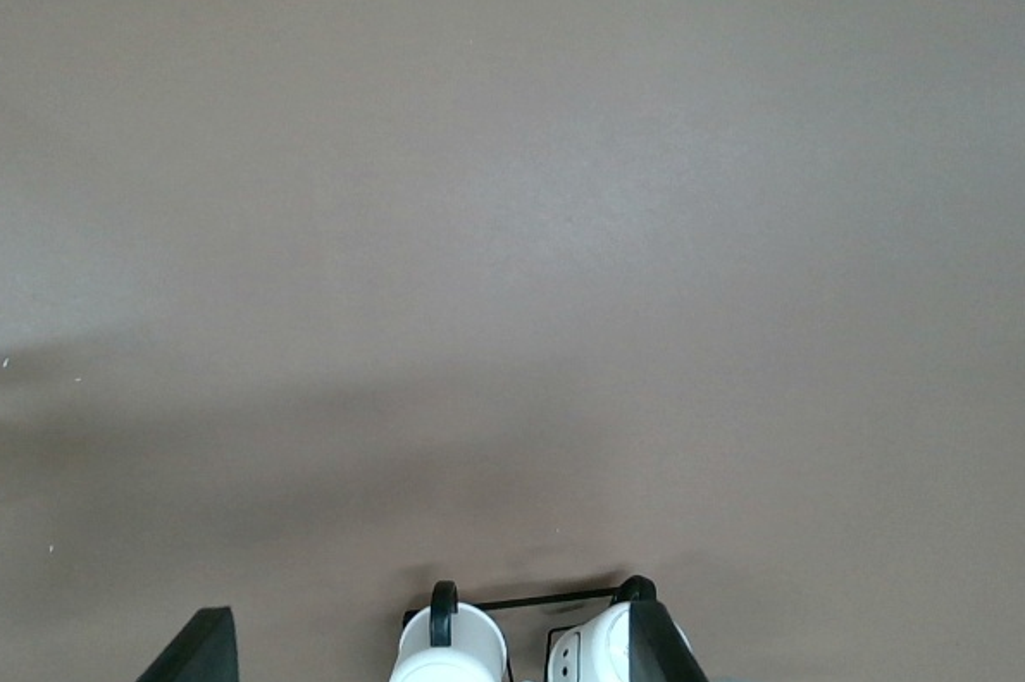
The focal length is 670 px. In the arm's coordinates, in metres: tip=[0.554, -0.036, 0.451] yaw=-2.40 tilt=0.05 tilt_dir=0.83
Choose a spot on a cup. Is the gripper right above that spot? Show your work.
Cup: at (445, 681)
Spot straight below the gripper: (486, 378)
Error right in the picture: about -0.028 m
Error up in the picture: about -0.204 m
Picture right, in the arm's axes = (cos(yaw), sin(yaw)) = (cos(-2.40), sin(-2.40)) = (-0.737, -0.675)
Picture up, in the arm's axes = (-sin(yaw), cos(yaw)) = (0.675, -0.737)
Move = error right * picture right + error up * picture up = -0.028 * (-0.737, -0.675) + (-0.204) * (0.675, -0.737) = (-0.117, 0.169) m
Target = tip + move = (0.554, -0.036) + (-0.117, 0.169) = (0.437, 0.133) m
Length of the move = sqrt((-0.117)^2 + 0.169^2) = 0.206 m
Lined up (within 0.02 m)? 0.206 >= 0.02, so no
